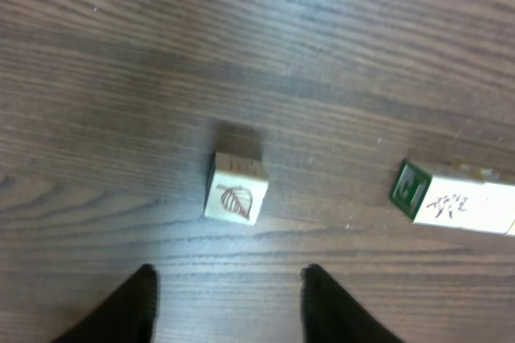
### aligned with the block @ (238, 182) within 0.02m? True or false?
True

### Along the approach axis only, how far from the fingertips to the block @ (238, 182), in meters?
Moving straight along its axis, the tool tip reaches the level of the block @ (238, 182) after 0.076m.

